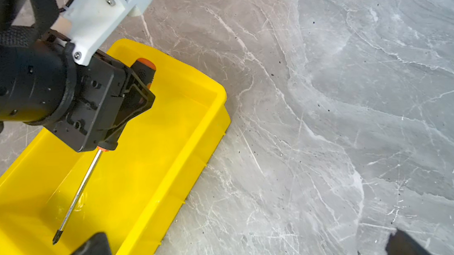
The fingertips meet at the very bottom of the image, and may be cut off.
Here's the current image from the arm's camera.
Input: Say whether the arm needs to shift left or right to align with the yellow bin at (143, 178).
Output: left
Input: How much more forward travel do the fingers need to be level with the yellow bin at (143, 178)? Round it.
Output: 8 inches
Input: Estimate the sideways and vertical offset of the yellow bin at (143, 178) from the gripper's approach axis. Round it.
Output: left by 5 inches / down by 7 inches
